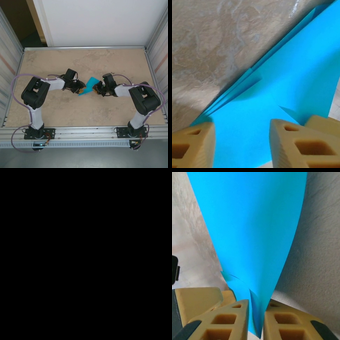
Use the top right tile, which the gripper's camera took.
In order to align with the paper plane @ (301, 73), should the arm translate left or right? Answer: right
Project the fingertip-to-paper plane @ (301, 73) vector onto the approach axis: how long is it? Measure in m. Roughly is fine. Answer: 0.03 m
